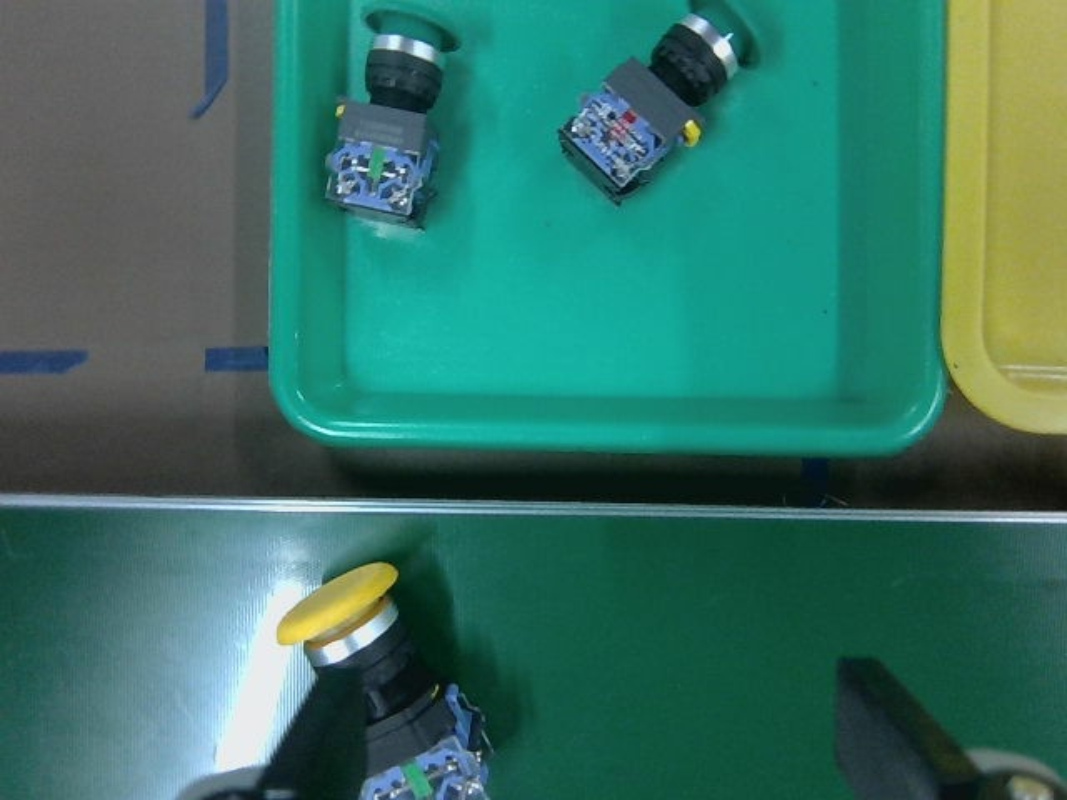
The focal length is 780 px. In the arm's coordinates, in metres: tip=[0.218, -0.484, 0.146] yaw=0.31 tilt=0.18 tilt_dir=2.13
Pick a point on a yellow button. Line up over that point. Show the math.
Yellow button: at (350, 595)
Where the gripper would land: (588, 598)
Error right in the image ≈ -0.072 m
Error up in the image ≈ 0.005 m
Image right, in the arm's axes = (cos(yaw), sin(yaw)) = (cos(0.31), sin(0.31)) = (0.952, 0.305)
Image up, in the arm's axes = (-sin(yaw), cos(yaw)) = (-0.305, 0.952)
Move = error right × image right + error up × image up = -0.072 × (0.952, 0.305) + 0.005 × (-0.305, 0.952) = (-0.070, -0.017) m
Goal = tip + move = (0.218, -0.484) + (-0.070, -0.017) = (0.148, -0.501) m
Distance to move = √((-0.070)² + (-0.017)²) = 0.072 m
Lined up before the move (within 0.02 m)? 0.072 ≥ 0.02, so no
